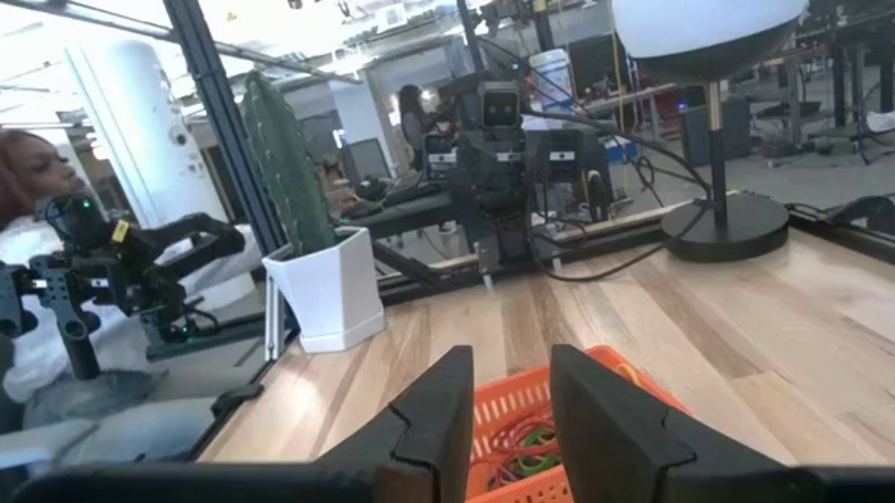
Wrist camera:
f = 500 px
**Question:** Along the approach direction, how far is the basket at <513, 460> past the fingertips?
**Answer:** Estimated 195 mm.

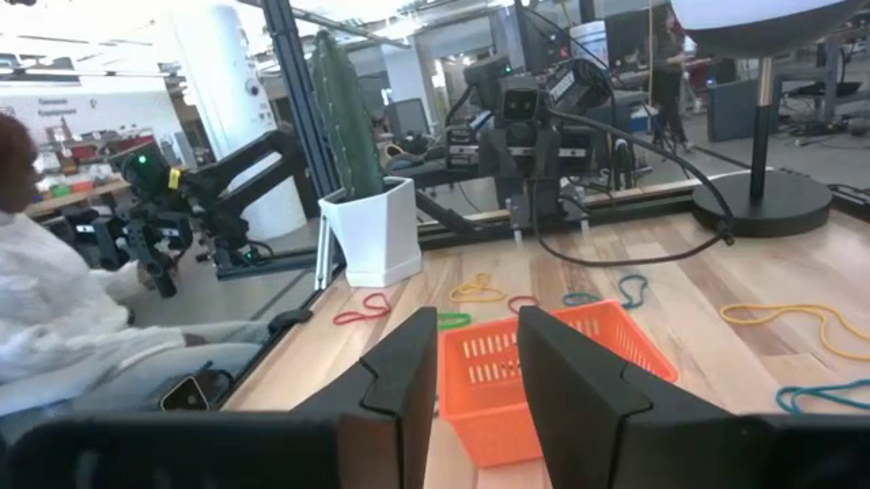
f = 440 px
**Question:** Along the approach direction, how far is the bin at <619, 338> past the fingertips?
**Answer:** Estimated 212 mm.

